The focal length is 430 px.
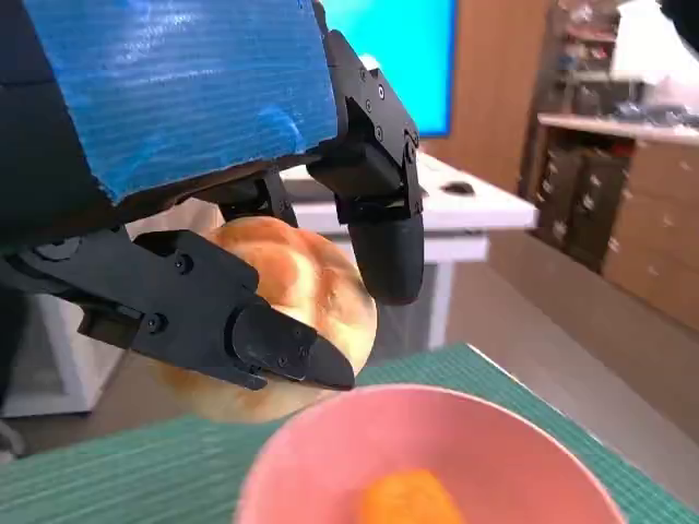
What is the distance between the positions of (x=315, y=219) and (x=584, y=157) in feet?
7.447

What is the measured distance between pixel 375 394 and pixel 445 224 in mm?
727

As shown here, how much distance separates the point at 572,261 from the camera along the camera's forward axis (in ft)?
8.671

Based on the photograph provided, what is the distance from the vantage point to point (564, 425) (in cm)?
42.1

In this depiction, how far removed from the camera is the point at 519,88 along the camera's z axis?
2.810 metres

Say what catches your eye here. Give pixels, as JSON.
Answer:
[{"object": "bread roll", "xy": [286, 300]}]

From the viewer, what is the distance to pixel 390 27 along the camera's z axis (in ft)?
3.377

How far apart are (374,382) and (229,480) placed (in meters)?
0.186

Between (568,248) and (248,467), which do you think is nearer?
(248,467)

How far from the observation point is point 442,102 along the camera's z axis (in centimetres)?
111.5

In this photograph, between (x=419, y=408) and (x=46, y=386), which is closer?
(x=419, y=408)

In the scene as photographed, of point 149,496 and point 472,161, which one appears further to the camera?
point 472,161

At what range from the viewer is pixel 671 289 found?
1.924 m

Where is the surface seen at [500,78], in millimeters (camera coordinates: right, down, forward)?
(991, -1214, 2763)

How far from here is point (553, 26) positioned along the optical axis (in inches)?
106.29

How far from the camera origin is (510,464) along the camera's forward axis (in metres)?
0.281

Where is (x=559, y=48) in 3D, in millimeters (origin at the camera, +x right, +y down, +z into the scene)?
(1374, -1406, 2755)

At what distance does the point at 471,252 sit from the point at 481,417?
31.19 inches
